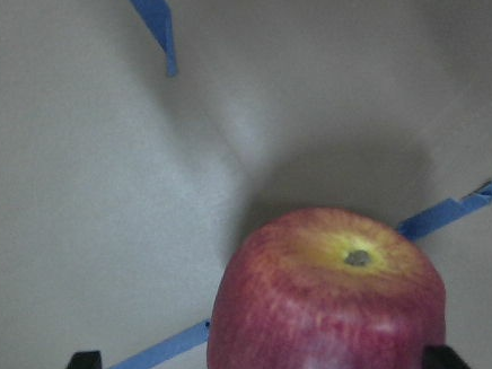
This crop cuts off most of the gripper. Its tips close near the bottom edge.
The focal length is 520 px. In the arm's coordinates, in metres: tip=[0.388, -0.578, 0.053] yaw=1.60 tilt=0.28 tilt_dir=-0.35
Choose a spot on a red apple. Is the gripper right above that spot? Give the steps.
Red apple: pixel (328, 307)
Spot straight below the gripper: (259, 364)
Error right in the image ≈ 0.019 m
Error up in the image ≈ 0.022 m
Image right, in the arm's axes = (cos(yaw), sin(yaw)) = (cos(1.60), sin(1.60)) = (-0.029, 1.000)
Image up, in the arm's axes = (-sin(yaw), cos(yaw)) = (-1.000, -0.029)
Move = error right * image right + error up * image up = 0.019 * (-0.029, 1.000) + 0.022 * (-1.000, -0.029) = (-0.023, 0.018) m
Target = tip + move = (0.388, -0.578) + (-0.023, 0.018) = (0.365, -0.560) m
Distance to move = sqrt((-0.023)^2 + 0.018^2) = 0.029 m
Lined up (within 0.02 m)? 0.029 >= 0.02, so no
